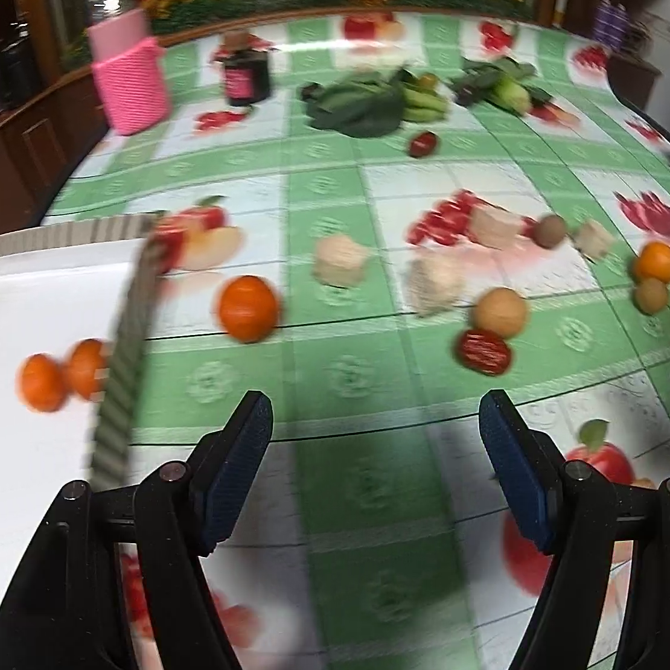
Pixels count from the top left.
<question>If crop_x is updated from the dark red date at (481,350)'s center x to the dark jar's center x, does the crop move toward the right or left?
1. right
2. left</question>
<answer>2</answer>
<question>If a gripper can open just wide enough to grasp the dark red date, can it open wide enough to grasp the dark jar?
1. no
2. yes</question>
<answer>1</answer>
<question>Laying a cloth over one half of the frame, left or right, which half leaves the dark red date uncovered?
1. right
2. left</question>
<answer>2</answer>
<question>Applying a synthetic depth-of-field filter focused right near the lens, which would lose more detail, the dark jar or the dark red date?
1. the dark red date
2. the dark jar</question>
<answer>2</answer>
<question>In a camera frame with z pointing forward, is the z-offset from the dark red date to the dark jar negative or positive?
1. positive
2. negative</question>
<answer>1</answer>
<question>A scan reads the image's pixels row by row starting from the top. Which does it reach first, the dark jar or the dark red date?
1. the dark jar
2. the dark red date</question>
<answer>1</answer>
